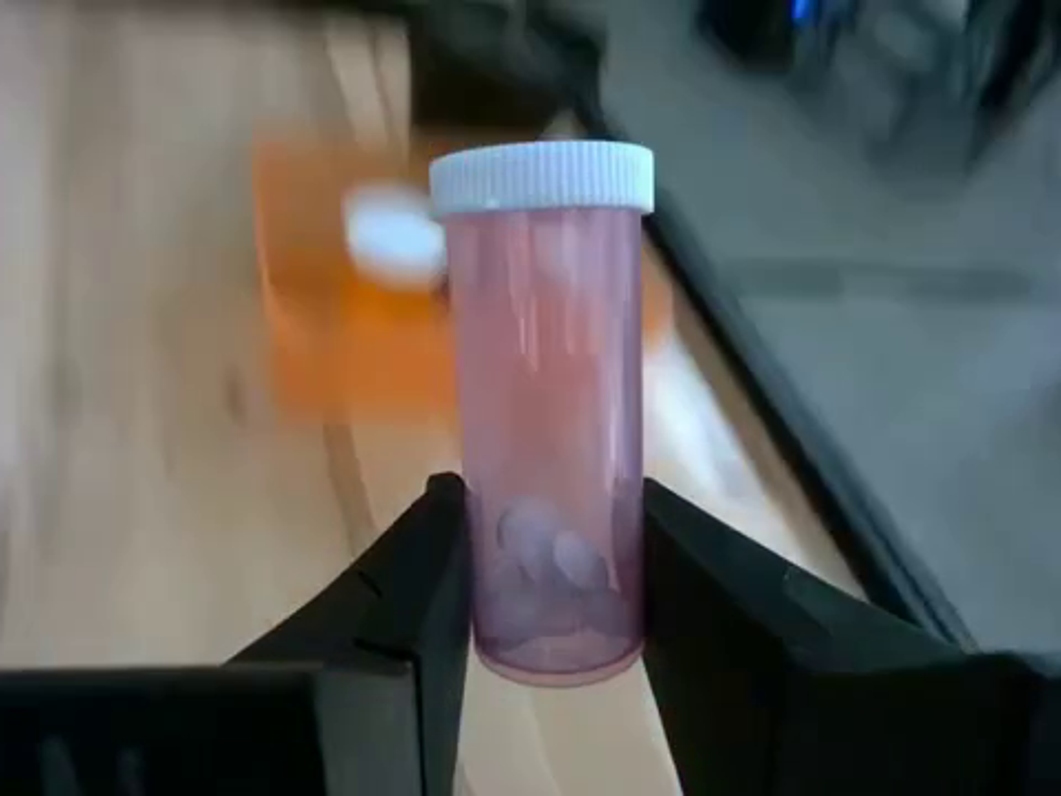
Operator: The white cap seen at (536, 175) length?
[A] 3 mm [B] 6 mm [C] 13 mm [D] 27 mm
Robot: D
